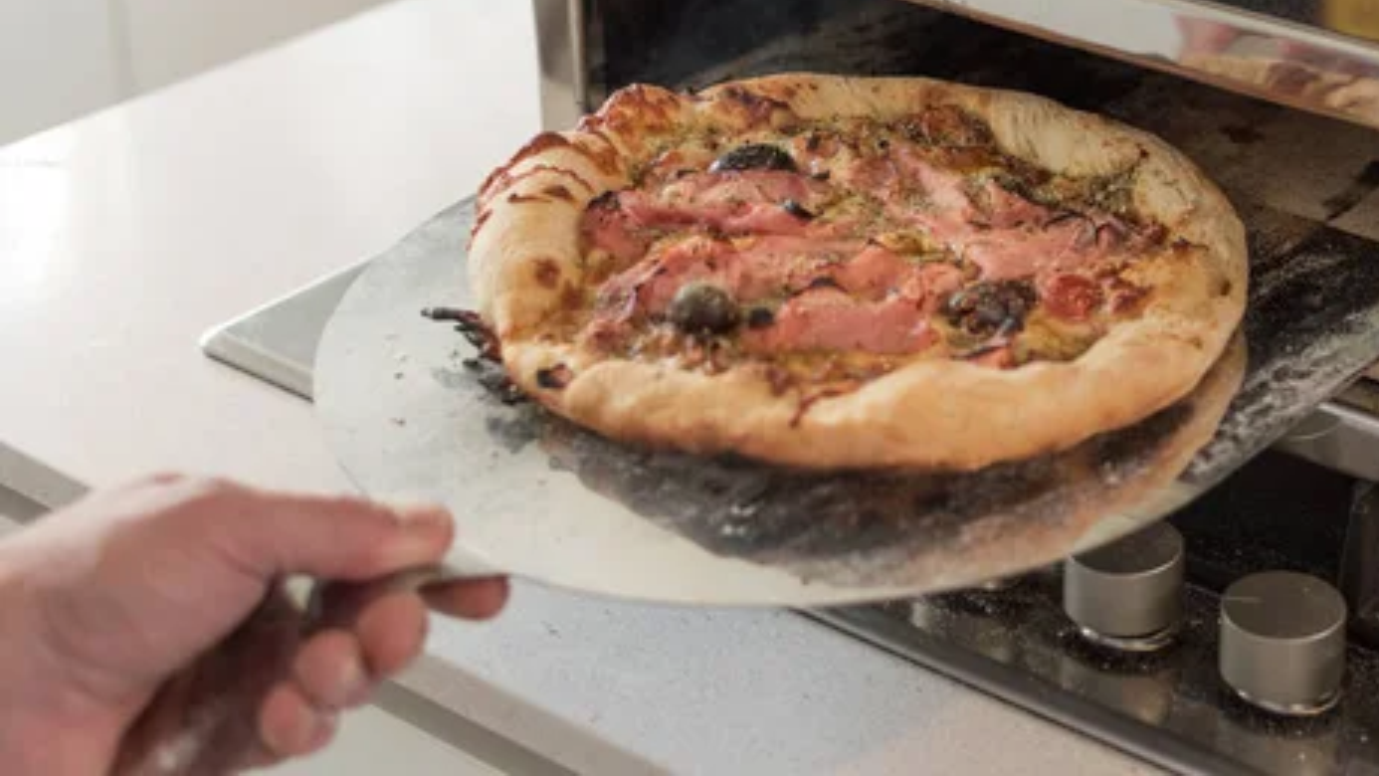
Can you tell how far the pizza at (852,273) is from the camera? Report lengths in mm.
about 1322 mm
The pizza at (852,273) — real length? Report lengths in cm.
about 28.5 cm
